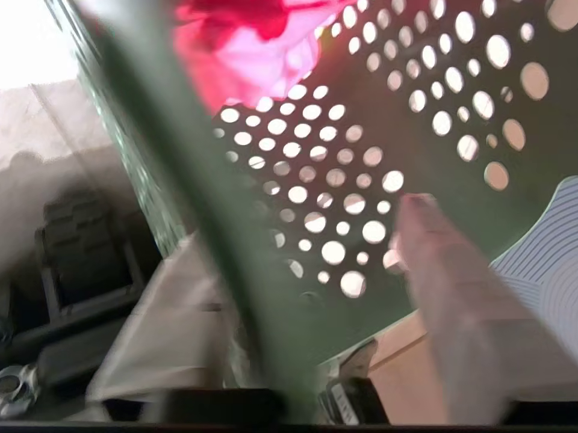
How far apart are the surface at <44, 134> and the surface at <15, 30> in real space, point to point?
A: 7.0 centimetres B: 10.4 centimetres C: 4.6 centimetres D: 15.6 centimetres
B

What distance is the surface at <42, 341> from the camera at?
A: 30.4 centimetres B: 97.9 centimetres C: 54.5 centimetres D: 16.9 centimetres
A

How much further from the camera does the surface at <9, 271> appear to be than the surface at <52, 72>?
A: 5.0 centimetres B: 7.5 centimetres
B

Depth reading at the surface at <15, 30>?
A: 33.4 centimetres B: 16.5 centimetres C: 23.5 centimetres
A

